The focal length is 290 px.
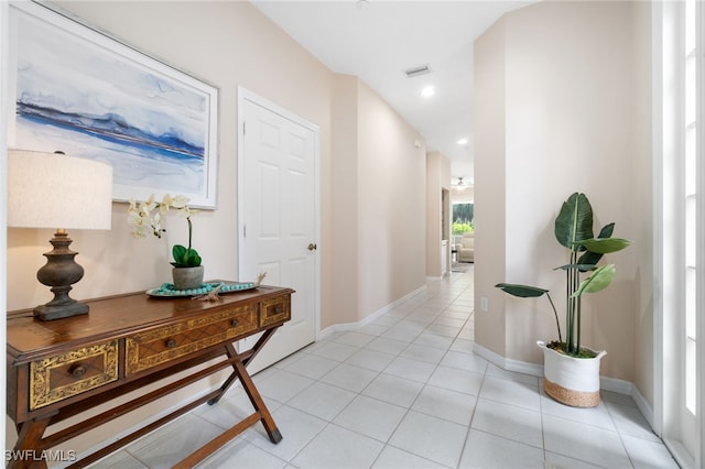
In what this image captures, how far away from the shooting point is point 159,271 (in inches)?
69.0

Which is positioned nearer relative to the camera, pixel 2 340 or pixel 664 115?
pixel 2 340

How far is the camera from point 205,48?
1964mm

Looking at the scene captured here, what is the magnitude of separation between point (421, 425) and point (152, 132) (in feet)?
7.64

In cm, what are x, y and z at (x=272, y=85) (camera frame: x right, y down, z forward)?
(-69, -130, 251)

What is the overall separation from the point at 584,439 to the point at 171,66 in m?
3.20

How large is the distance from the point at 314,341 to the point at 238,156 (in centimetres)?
195

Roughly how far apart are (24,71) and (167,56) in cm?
70

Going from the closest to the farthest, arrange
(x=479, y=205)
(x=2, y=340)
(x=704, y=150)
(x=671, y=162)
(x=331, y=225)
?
(x=2, y=340) → (x=704, y=150) → (x=671, y=162) → (x=479, y=205) → (x=331, y=225)

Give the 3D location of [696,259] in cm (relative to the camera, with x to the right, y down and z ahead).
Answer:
(147, 11, 124)

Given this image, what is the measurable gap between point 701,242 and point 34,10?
9.89 feet

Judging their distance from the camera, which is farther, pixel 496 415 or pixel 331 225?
pixel 331 225

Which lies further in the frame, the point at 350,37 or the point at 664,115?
the point at 350,37

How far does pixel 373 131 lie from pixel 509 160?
6.07ft

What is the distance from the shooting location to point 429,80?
3.50m

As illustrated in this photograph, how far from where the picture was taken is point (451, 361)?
255 centimetres

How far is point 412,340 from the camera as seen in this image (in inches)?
120

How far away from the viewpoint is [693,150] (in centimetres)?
143

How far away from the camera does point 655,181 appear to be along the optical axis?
1.60m

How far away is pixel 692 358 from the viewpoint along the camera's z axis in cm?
144

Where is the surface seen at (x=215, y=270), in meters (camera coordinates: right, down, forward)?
(-0.97, 0.25, 2.05)

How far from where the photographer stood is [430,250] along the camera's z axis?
665 cm

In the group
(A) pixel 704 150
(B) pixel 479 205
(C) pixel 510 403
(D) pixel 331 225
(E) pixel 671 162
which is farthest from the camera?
(D) pixel 331 225
